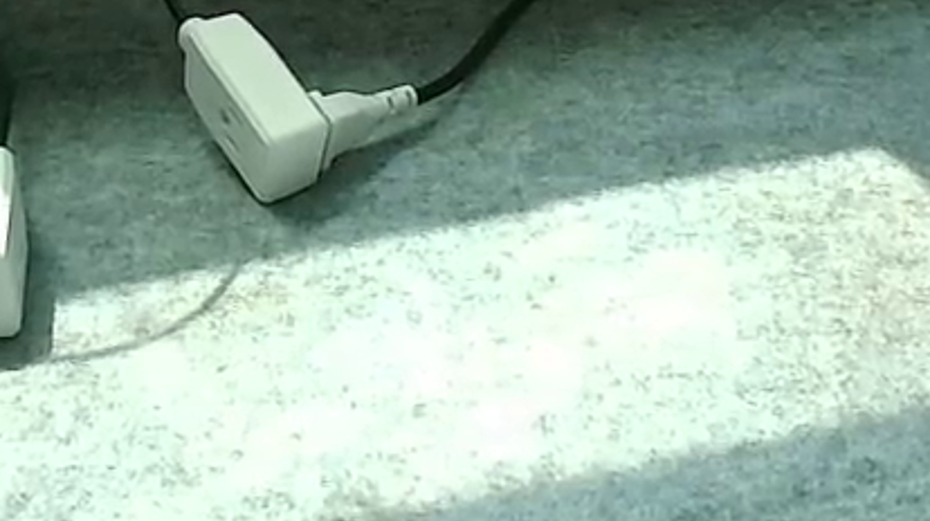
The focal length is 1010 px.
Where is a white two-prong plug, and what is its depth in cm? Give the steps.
Location: (279, 131)
Edges: (236, 14), (341, 152)
Size in pixels = sqrt((341 - 236)^2 + (152 - 14)^2) = 173 px
Physical size ≈ 4.9 cm
Distance = focal length * physical size / size in pixels = 1010 * 4.9 / 173 = 28.6 cm
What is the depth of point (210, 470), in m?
0.236
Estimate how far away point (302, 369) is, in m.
0.258
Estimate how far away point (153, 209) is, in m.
0.302
